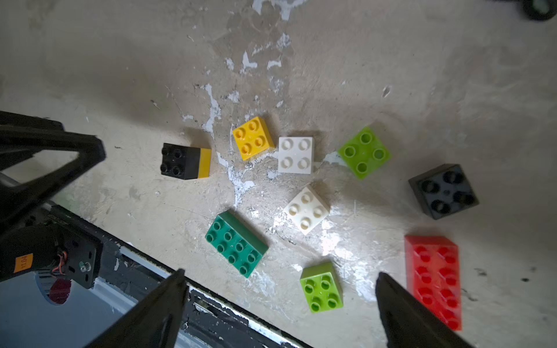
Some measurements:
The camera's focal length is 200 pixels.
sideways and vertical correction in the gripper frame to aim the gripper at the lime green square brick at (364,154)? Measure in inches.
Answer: 3 in to the right, then 1 in up.
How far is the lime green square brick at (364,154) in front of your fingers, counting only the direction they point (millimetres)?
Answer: 94 mm.
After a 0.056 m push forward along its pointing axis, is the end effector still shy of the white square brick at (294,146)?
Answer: Yes.
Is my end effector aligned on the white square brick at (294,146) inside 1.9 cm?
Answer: No.
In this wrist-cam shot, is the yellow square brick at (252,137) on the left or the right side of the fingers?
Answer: Left.
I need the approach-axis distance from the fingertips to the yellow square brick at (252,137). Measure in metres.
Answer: 0.13 m.
